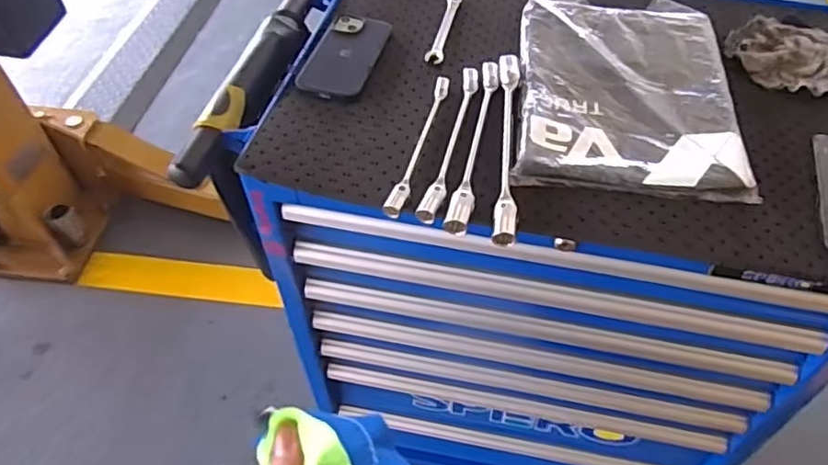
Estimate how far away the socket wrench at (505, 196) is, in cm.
66.7
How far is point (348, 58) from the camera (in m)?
0.754
